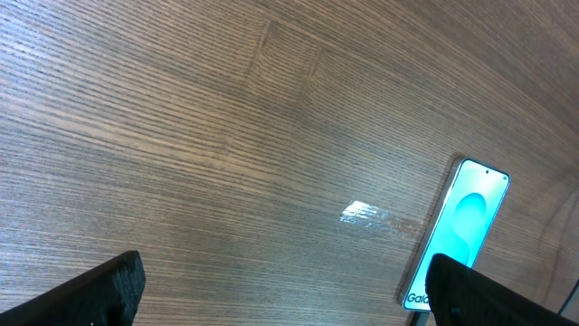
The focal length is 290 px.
[INFO] the phone z-depth: 0.257 m
[INFO] hand lateral shift for the phone: 0.165 m to the right
